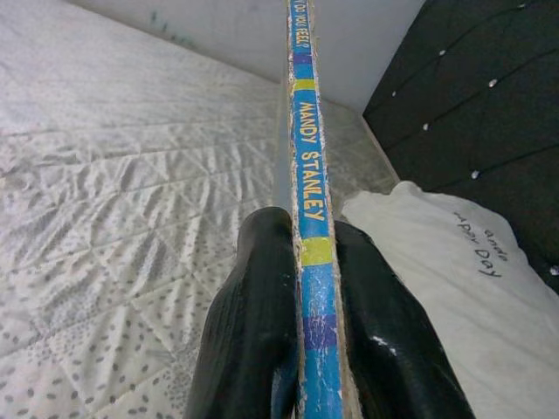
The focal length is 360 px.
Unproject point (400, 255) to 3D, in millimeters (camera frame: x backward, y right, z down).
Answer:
(-583, 193, 76)

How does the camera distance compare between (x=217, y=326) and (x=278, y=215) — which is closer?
(x=217, y=326)

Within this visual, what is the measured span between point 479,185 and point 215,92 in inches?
29.81

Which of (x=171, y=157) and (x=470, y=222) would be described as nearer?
(x=470, y=222)

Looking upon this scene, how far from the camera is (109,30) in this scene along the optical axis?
1.10 meters

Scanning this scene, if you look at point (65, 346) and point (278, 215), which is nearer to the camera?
point (278, 215)

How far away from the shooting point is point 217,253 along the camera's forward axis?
0.58 metres

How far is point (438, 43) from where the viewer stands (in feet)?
3.54

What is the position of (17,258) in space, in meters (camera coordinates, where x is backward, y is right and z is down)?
(-0.444, -0.334, 0.063)

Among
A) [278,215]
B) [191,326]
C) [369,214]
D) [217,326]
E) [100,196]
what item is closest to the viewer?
[217,326]

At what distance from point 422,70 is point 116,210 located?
100.2cm

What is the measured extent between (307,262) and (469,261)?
0.56 meters

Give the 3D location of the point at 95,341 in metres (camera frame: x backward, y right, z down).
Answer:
(-0.407, -0.215, 0.153)

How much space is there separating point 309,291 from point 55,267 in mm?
493

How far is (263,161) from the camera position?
862 millimetres

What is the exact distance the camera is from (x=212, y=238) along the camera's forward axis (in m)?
0.60

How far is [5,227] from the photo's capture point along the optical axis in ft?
1.54

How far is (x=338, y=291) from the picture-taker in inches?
2.64

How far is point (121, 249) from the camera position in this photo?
20.32 inches

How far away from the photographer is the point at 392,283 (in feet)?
0.22

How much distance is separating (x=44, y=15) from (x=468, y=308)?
4.171 ft

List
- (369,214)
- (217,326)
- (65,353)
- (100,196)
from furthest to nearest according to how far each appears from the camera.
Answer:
(369,214)
(100,196)
(65,353)
(217,326)

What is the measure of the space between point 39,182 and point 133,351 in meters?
0.32
